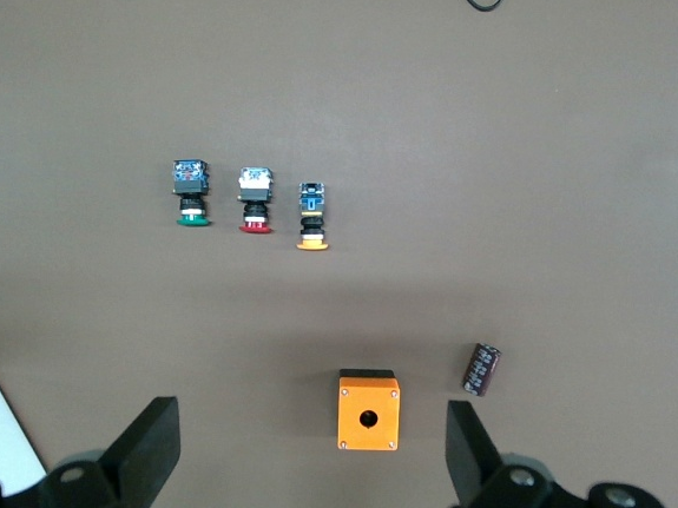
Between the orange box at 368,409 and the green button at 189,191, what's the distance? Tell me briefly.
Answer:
Straight line: 337 mm.
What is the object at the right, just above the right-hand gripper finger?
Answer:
It is a small dark cylinder with pale printed markings, which looks like a capacitor.
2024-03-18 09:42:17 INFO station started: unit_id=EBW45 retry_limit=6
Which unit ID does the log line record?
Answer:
EBW45
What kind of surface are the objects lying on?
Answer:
A plain, flat greyish-brown surface
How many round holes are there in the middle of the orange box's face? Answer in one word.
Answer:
One
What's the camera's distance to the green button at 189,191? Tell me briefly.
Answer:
Depth: 549 mm.
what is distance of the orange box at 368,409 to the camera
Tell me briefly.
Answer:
Somewhere near 543 mm.
